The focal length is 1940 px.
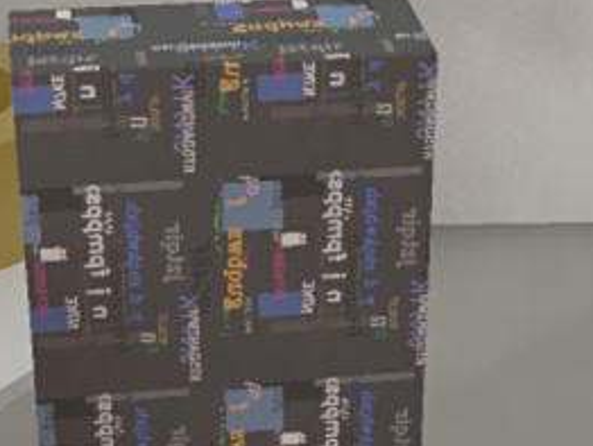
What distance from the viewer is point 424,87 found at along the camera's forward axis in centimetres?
43.6

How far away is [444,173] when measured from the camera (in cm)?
72.8

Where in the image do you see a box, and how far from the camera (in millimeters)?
(227, 331), 457 millimeters

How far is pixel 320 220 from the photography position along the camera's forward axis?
1.468 feet

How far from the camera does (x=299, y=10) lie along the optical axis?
0.455 m

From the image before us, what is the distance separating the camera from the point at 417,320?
1.520 feet

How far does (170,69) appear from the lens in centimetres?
42.5
